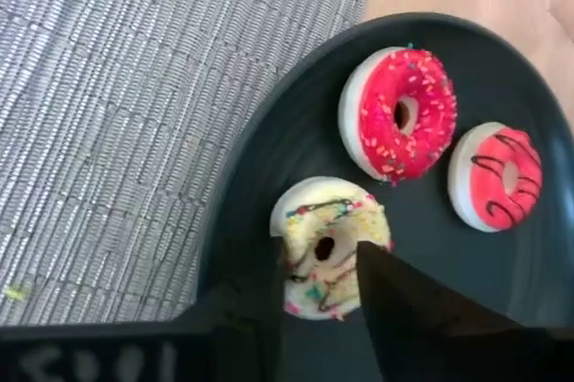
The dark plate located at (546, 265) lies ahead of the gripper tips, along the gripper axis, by 7 cm.
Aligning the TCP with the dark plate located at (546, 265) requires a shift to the right.
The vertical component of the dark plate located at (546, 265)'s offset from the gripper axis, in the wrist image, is 5 cm down.
